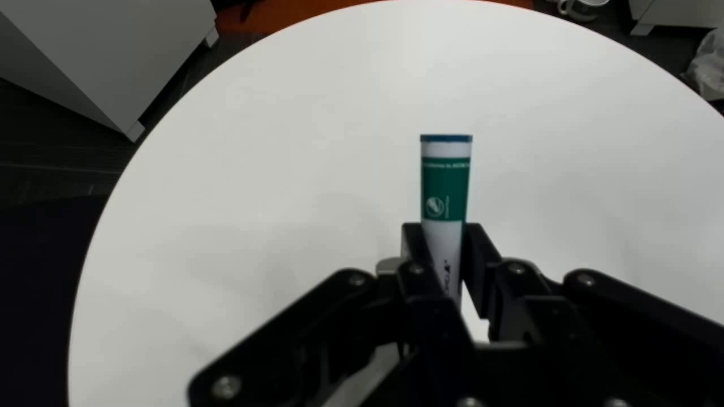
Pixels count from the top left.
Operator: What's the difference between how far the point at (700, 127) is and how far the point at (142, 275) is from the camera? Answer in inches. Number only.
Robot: 2.0
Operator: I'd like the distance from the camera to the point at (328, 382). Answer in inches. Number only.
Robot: 4.2
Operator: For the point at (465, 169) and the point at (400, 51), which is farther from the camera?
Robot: point at (400, 51)
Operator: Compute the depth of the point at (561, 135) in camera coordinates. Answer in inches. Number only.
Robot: 15.2
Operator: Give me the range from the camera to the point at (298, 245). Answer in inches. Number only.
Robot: 13.6
